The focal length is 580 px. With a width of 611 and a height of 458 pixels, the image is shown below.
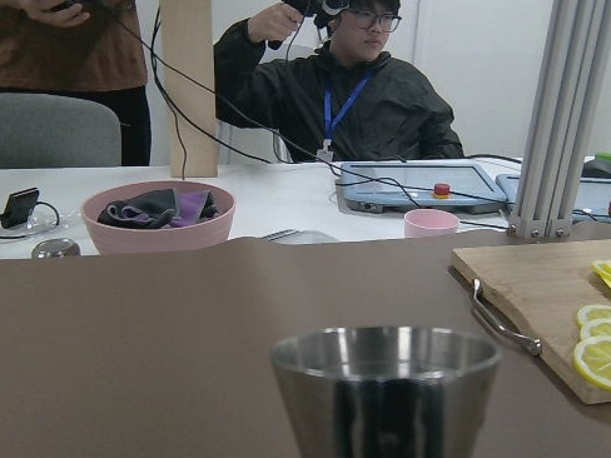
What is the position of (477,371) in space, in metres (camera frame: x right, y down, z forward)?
(0.033, 0.028, 0.110)

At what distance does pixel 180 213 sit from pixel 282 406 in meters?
0.438

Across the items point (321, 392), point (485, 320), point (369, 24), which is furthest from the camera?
point (369, 24)

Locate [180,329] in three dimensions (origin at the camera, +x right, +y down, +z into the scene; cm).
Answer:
(-10.3, 8.4, 48.8)

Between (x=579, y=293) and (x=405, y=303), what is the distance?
159 mm

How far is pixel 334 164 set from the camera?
4.387ft

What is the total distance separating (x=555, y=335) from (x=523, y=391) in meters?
0.065

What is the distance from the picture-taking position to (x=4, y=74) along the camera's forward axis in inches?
58.47

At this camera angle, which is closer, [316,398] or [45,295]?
[316,398]

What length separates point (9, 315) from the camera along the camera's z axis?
0.503 meters

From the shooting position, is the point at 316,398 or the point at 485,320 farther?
the point at 485,320

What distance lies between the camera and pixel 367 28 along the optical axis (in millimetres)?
1452

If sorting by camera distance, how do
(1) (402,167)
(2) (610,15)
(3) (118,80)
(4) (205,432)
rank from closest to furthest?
(4) (205,432), (2) (610,15), (1) (402,167), (3) (118,80)

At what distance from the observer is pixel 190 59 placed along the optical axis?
1.136 metres

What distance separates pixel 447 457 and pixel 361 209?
0.956m

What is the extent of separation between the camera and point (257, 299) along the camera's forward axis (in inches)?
21.12

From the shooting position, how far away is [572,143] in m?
0.637

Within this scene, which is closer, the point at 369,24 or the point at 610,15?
the point at 610,15

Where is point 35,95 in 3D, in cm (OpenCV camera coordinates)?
(-56.6, -27.9, 126.6)

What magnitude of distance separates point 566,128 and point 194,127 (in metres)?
0.752

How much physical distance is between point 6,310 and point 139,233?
203mm

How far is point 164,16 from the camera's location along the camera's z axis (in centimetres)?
110.8

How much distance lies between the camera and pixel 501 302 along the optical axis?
1.695 feet
